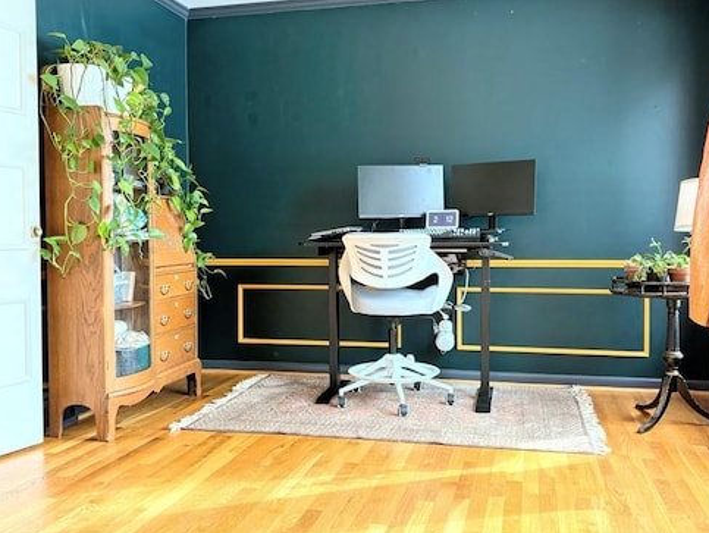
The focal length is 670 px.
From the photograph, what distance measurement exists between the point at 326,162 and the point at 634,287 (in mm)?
2234

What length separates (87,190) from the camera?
10.5ft

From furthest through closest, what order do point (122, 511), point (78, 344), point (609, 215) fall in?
point (609, 215)
point (78, 344)
point (122, 511)

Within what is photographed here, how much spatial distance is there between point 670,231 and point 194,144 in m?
3.30

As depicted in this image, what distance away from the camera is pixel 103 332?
10.4 feet

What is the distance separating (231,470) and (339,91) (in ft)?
9.28

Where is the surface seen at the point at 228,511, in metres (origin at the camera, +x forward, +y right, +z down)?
(2.34, -0.44, 0.85)

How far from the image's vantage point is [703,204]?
10.5 feet

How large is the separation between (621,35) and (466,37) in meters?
0.98

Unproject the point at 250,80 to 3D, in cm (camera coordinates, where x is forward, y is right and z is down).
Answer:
(478, -75, -134)

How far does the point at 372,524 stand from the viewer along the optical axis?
222cm

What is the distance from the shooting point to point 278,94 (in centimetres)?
474

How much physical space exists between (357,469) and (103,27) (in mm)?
2949

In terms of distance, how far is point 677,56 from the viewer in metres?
4.16

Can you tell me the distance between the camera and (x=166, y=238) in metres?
3.71

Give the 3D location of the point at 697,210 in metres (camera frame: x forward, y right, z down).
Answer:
(3.22, 1.65, -0.27)

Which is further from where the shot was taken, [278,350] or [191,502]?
[278,350]

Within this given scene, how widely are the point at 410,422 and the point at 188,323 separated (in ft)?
4.74

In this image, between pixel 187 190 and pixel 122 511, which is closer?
pixel 122 511

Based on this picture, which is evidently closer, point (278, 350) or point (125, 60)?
point (125, 60)

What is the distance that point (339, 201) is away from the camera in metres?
4.65

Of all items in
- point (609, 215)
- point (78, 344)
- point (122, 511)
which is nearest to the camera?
point (122, 511)

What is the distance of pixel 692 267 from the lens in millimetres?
3209
